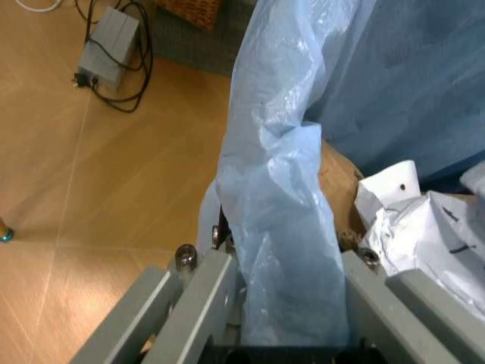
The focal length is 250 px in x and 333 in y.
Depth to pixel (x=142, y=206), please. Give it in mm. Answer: 830 millimeters
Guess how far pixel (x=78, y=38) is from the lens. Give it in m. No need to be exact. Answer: 0.93 meters
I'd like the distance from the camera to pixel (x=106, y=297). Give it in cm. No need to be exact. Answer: 72 centimeters
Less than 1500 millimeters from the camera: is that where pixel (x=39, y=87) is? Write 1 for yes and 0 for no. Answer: 1
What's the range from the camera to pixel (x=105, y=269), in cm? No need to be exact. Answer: 74 centimeters
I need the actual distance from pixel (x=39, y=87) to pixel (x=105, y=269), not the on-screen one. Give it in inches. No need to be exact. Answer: 21 inches
